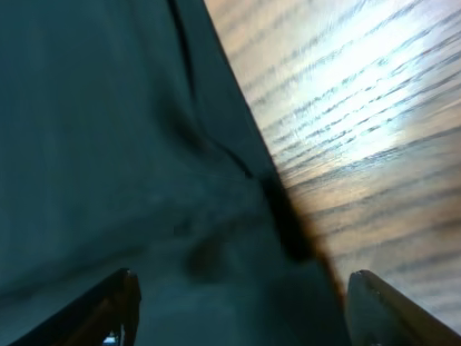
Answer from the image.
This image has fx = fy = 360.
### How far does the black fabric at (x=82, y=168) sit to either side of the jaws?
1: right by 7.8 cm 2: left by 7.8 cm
2: left by 7.8 cm

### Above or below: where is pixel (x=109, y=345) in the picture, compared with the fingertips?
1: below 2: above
1: below

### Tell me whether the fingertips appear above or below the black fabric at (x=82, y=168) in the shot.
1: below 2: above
1: below

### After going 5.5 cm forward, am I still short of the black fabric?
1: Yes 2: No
1: Yes

